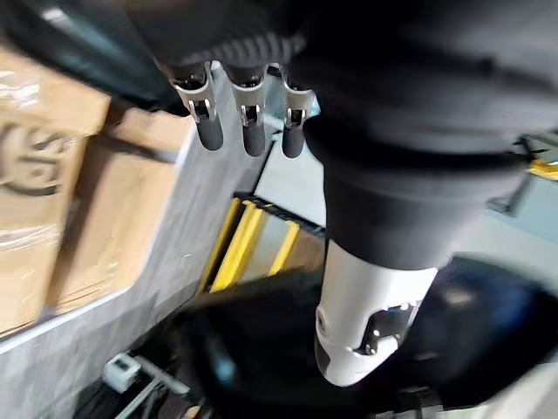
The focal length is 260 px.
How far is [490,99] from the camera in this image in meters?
0.047

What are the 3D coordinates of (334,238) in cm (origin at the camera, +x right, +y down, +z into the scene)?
(1.5, 0.7, 8.2)

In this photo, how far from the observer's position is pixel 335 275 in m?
0.089

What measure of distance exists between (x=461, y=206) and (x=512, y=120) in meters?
0.020

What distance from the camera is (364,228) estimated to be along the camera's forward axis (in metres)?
0.072

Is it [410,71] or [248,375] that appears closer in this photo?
[410,71]

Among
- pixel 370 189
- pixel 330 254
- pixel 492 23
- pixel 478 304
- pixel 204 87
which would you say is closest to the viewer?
pixel 492 23

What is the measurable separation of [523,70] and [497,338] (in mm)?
224

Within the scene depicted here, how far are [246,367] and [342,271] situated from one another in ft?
0.536

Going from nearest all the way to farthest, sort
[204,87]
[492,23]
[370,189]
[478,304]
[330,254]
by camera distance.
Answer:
[492,23], [370,189], [330,254], [204,87], [478,304]

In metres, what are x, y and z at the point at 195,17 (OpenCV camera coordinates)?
(-0.024, -0.052, 0.069)

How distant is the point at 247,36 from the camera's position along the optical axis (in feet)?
0.213

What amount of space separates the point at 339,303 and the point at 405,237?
0.122ft

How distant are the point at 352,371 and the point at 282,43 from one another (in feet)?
0.397

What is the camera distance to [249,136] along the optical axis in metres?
0.170

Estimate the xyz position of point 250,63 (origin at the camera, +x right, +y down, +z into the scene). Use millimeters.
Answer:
(-10, -43, 74)

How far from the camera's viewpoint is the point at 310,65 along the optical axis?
61 millimetres

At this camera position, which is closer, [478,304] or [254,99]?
[254,99]

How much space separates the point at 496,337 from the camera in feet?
0.644

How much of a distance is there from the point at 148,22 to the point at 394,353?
0.239 metres

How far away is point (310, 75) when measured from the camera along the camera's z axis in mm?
63

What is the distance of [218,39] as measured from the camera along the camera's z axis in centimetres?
7.0

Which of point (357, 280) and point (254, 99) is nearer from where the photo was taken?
point (357, 280)
